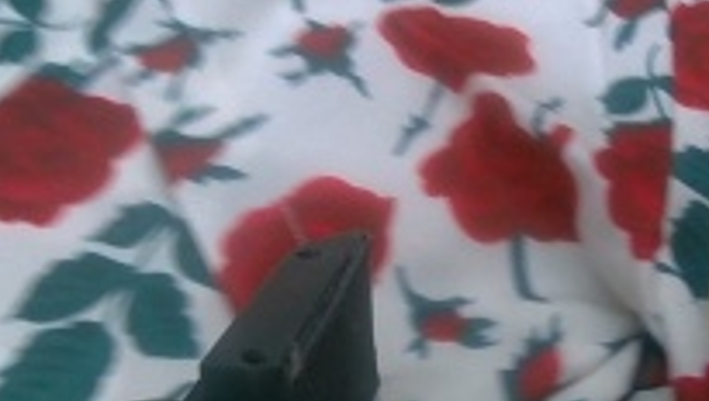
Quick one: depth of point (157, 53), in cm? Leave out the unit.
15.7
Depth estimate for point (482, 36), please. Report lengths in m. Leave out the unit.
0.147
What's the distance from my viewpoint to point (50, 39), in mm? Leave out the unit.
166
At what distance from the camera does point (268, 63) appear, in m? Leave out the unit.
0.152
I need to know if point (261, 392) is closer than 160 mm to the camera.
Yes.
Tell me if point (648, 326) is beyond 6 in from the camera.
No.
